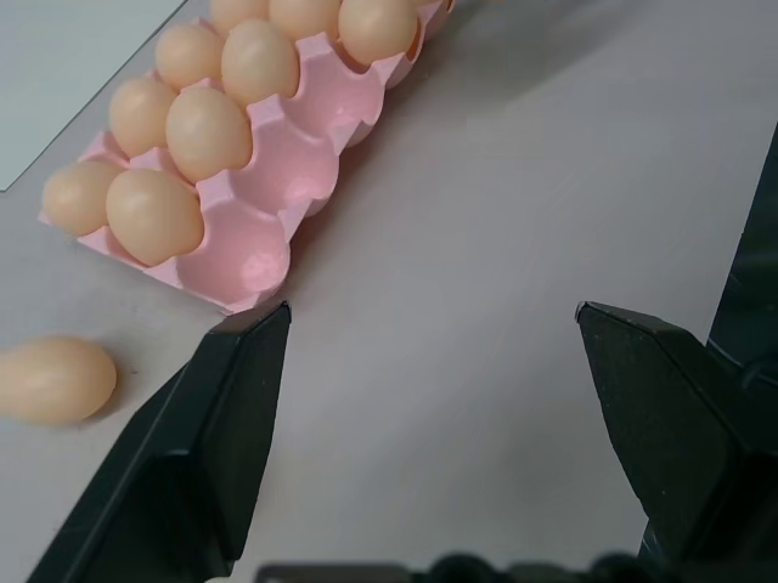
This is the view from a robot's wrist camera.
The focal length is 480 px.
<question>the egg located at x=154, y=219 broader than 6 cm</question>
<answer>no</answer>
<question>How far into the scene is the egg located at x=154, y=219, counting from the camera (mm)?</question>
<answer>about 202 mm</answer>
